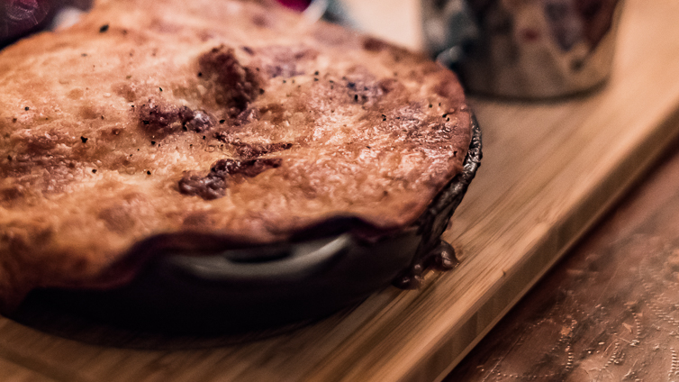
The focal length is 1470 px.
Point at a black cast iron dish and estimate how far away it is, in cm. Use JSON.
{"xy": [260, 278], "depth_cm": 38.6}
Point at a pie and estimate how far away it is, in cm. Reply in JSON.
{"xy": [181, 136], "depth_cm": 42.4}
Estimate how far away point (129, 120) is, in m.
0.425
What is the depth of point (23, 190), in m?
0.402
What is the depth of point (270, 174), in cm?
40.7
